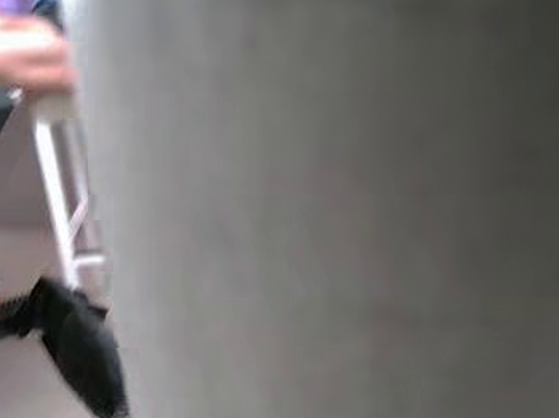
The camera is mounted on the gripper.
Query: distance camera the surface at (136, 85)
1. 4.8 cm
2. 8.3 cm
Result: 1
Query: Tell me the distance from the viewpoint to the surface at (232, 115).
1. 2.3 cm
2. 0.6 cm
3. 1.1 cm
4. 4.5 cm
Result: 4
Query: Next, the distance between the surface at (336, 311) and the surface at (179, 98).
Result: 1.9 cm
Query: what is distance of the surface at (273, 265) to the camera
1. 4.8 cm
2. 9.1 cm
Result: 1
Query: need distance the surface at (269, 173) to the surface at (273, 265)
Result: 0.7 cm
